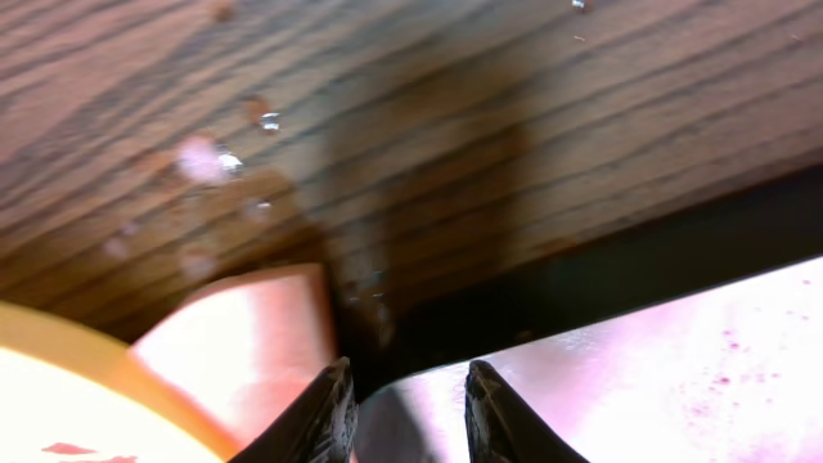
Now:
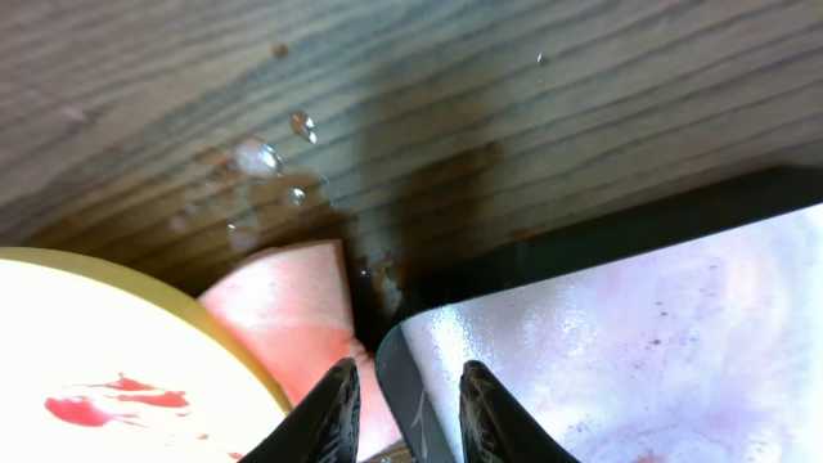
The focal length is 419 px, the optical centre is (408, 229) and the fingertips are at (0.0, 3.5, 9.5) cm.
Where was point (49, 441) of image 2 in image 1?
out of view
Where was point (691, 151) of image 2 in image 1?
[792, 125]
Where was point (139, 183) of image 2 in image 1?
[60, 198]
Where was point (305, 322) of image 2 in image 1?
[269, 380]
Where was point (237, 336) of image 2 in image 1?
[183, 399]
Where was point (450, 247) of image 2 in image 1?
[464, 266]
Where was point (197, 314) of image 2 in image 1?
[126, 371]
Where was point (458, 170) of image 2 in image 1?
[469, 165]
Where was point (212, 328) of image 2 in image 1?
[146, 390]
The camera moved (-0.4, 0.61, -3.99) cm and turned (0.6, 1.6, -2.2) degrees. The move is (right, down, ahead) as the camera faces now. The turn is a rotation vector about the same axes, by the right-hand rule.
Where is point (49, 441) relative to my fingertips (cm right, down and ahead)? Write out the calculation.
In image 1: out of view, so can't triangulate
Depth ≈ 19.9 cm
Right of the camera ≈ -17.2 cm
Down from the camera ≈ 10.2 cm
Offset = (right, down, depth) - fingertips = (-17.2, 10.2, 19.9) - (0.0, 3.5, 9.5) = (-17.2, 6.7, 10.4) cm
Would the fingertips close on that exact spot? no
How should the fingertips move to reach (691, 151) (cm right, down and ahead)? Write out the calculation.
In image 1: (792, 125)
Lens distortion: small
Without the rotation = (792, 125) rotated by (-0.6, -1.6, 2.2) degrees = (774, 146)
Shift in x = 774 - 691 = 83 px
Pixels from centre = 774 - 408 = 366 px
Depth = (focal length · move right - pixels from centre · move ahead) / shift = (419 · (-0.4) - 366 · (-3.99)) / 83 = (-167.6 - (-1460.34)) / 83 = 1292.74 / 83 = 15.6 cm
Right of the camera = (x - centre x) · depth / focal length = (691 - 408) · 15.6 / 419 = 10.5 cm
Down from the camera = (y - centre y) · depth / focal length = (151 - 229) · 15.6 / 419 = -2.9 cm
Offset = (right, down, depth) - fingertips = (10.5, -2.9, 15.6) - (0.0, 3.5, 9.5) = (10.5, -6.4, 6.1) cm
Would the fingertips close on that exact spot? no
